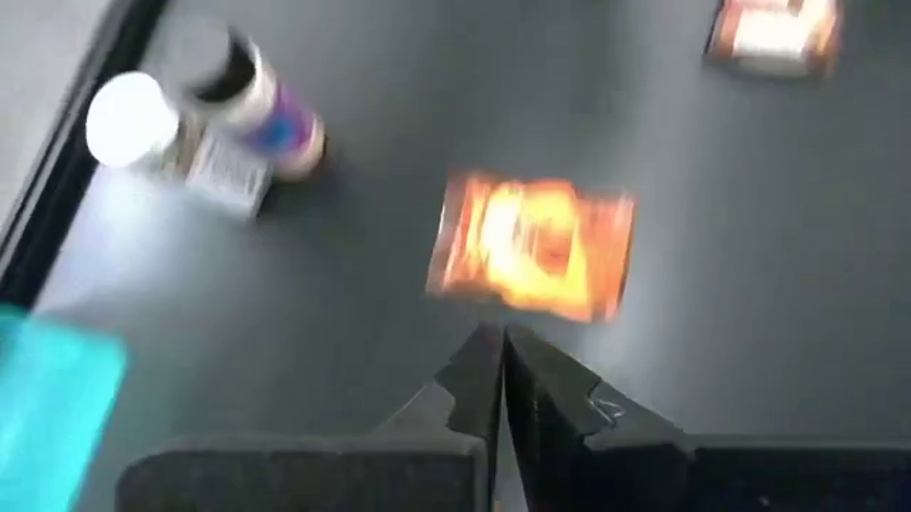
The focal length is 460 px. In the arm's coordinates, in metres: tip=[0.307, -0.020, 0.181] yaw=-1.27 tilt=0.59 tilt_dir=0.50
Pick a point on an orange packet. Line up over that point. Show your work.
Orange packet: pixel (534, 246)
Where the gripper would land: (517, 357)
Offset right in the picture ≈ 0.012 m
Offset up in the picture ≈ 0.065 m
Picture right, in the arm's axes = (cos(yaw), sin(yaw)) = (cos(-1.27), sin(-1.27)) = (0.296, -0.955)
Picture up, in the arm's axes = (-sin(yaw), cos(yaw)) = (0.955, 0.296)
Move = offset right × picture right + offset up × picture up = 0.012 × (0.296, -0.955) + 0.065 × (0.955, 0.296) = (0.066, 0.008) m
Goal = tip + move = (0.307, -0.020) + (0.066, 0.008) = (0.373, -0.012) m
Distance to move = √(0.066² + 0.008²) = 0.066 m
Lined up to begin with (within 0.02 m)? 0.066 ≥ 0.02, so no
